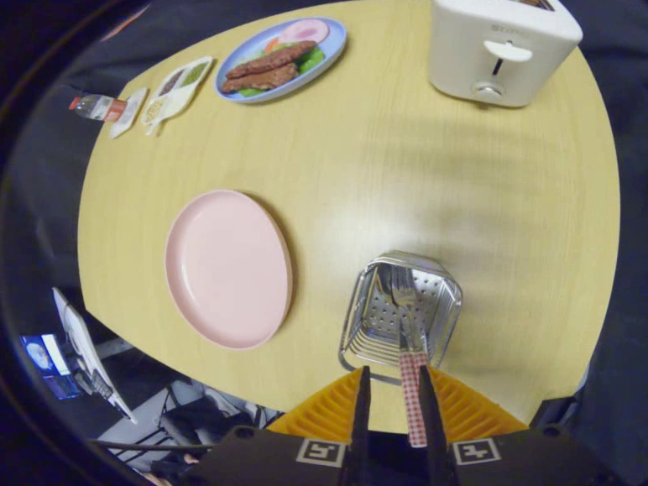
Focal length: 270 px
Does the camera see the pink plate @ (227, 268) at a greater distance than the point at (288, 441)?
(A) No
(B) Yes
(B) Yes
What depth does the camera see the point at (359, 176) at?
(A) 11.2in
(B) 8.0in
(A) 11.2in
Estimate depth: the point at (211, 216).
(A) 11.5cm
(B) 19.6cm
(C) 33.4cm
(C) 33.4cm
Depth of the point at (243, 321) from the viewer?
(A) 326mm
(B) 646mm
(A) 326mm
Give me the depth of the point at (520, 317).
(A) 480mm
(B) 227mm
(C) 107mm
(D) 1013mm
(B) 227mm
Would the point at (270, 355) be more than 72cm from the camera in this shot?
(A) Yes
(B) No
(B) No
